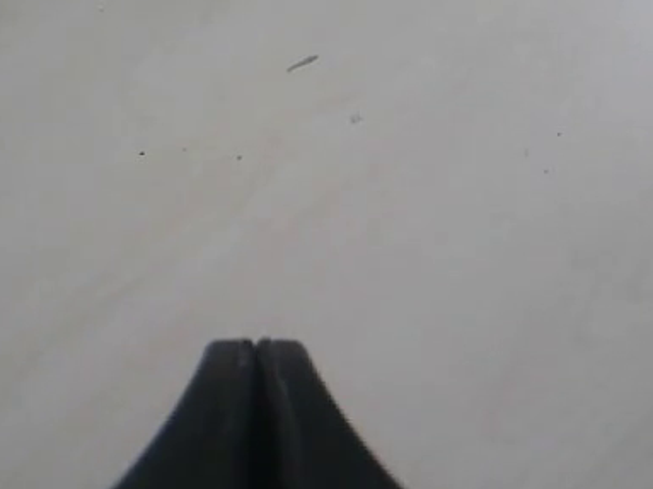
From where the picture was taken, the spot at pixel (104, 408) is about 27.3 centimetres away.
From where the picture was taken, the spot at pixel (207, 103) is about 31.6 centimetres away.
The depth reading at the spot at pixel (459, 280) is 29.2 centimetres.
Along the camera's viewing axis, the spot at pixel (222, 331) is 28.3 centimetres out.
